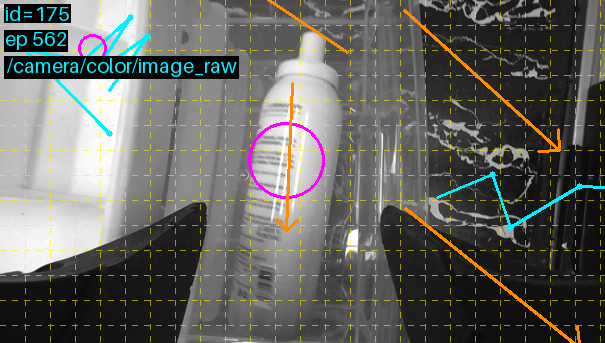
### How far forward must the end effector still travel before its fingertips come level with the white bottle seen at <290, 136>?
2.9 cm

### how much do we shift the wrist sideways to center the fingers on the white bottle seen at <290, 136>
Left: 0.1 cm

